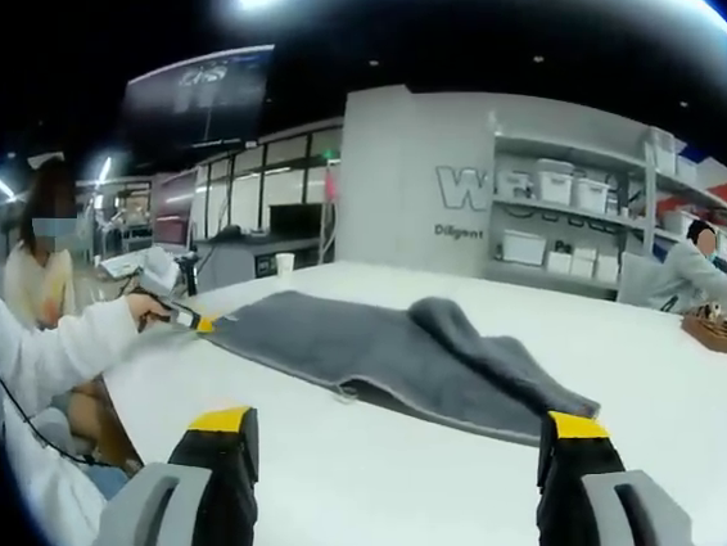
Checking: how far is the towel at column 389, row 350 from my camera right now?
Depth: 16.9 in.
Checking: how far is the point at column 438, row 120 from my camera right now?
Depth: 102.0 in.
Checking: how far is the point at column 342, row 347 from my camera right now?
Depth: 17.2 in.
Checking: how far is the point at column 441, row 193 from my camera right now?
Depth: 106.9 in.
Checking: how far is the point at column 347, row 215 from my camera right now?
Depth: 119.9 in.
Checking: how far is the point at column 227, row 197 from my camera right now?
Depth: 187.3 in.
